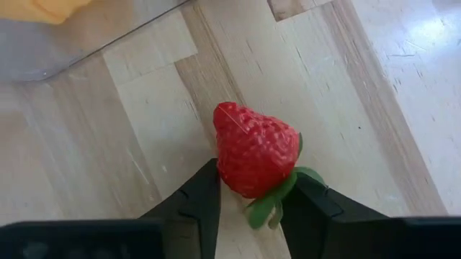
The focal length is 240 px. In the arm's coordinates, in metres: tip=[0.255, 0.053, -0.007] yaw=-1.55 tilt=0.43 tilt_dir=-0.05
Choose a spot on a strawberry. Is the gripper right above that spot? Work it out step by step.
Strawberry: pixel (256, 150)
Where the gripper would land: (252, 169)
Offset right in the picture ≈ -0.002 m
Offset up in the picture ≈ 0.009 m
Picture right, in the arm's axes = (cos(yaw), sin(yaw)) = (cos(-1.55), sin(-1.55)) = (0.021, -1.000)
Picture up, in the arm's axes = (-sin(yaw), cos(yaw)) = (1.000, 0.021)
Move = offset right · picture right + offset up · picture up = -0.002 · (0.021, -1.000) + 0.009 · (1.000, 0.021) = (0.009, 0.002) m
Goal = tip + move = (0.255, 0.053) + (0.009, 0.002) = (0.264, 0.055) m
Distance to move = √(0.009² + 0.002²) = 0.009 m
Lined up (within 0.02 m)? 0.009 < 0.02, so yes
